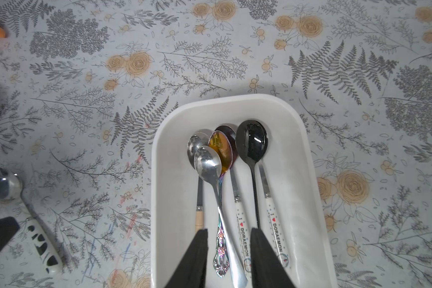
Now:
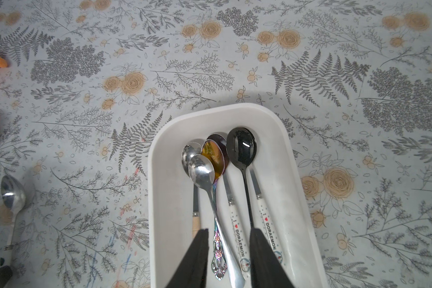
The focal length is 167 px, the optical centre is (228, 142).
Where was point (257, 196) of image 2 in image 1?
[265, 195]
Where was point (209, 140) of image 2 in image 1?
[218, 131]
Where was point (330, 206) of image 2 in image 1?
[342, 211]
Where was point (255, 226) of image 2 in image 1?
[261, 226]
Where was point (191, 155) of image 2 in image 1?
[197, 146]
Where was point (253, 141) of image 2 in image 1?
[265, 135]
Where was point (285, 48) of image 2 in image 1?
[305, 36]
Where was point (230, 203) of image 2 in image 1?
[236, 200]
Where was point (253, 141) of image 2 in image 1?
[265, 136]
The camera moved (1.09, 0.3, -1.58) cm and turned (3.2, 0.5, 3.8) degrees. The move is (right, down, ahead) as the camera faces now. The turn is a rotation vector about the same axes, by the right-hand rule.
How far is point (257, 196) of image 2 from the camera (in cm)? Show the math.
Same point in image 1: (265, 195)
Lens distortion: small
With the camera's turn undone = (265, 195) rotated by (-3.2, -0.5, -3.8) degrees = (268, 203)
Disparity in x = 268 - 257 = 11 px
Pixels from centre = 268 - 228 = 40 px
Depth = (focal length · move right - pixels from centre · move ahead) / disparity = (167 · 1.09 - 40 · (-1.58)) / 11 = (182.03 - (-63.2)) / 11 = 245.23 / 11 = 22.3 cm
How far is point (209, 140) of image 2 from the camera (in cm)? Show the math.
Same point in image 1: (218, 131)
Lens distortion: small
With the camera's turn undone = (218, 131) rotated by (-3.2, -0.5, -3.8) degrees = (216, 141)
Disparity in x = 216 - 209 = 7 px, too small to triangulate
Depth by eye ≈ 23.6 cm
